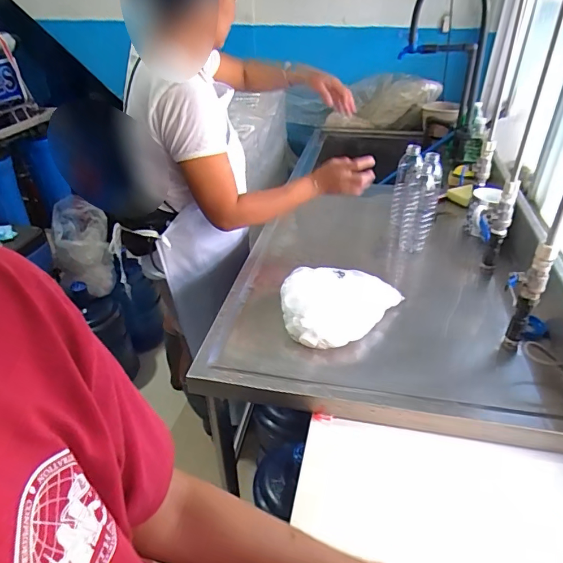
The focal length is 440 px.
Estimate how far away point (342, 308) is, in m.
0.790
